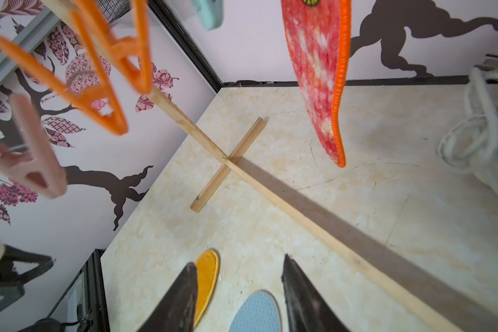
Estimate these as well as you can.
(1) What's the remaining forward stroke to the pink clothespin at column 32, row 168? Measure in metres.
Solution: 0.023 m
(2) Estimate how far the pink clothespin at column 32, row 168 sits to the left or right of the gripper tips. Measure in metres.
Solution: left: 0.108 m
(3) Up or down, and how much, to bring the fingers in line with the pink clothespin at column 32, row 168 in the wrist camera picture? Measure in metres.
Solution: up: 0.041 m
